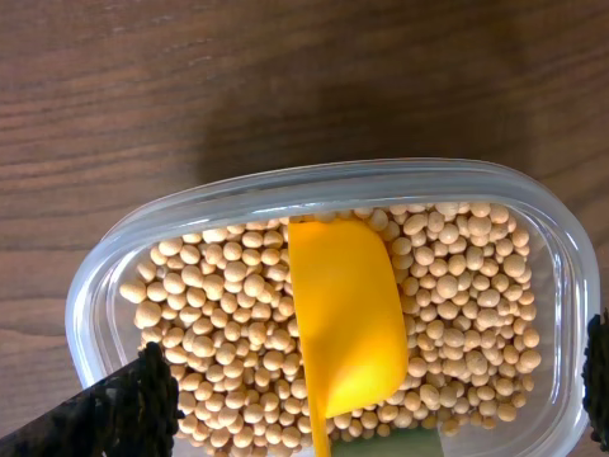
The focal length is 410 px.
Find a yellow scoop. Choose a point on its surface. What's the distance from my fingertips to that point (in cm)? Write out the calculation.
Where the fingertips would meet: pixel (364, 377), depth ~ 9.5 cm
Yellow scoop: pixel (345, 290), depth ~ 12.6 cm
Ahead = object depth - fingertip depth = 12.6 - 9.5 = 3.1 cm
Right of the fingertips ~ -0.6 cm
Down from the fingertips ~ -1.5 cm
Total distance = sqrt(ahead**2 + right**2 + down**2) = sqrt(3.1**2 + (-0.6)**2 + (-1.5)**2) = 3.5 cm
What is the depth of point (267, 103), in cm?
17.3
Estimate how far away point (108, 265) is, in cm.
11.9
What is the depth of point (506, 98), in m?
0.176
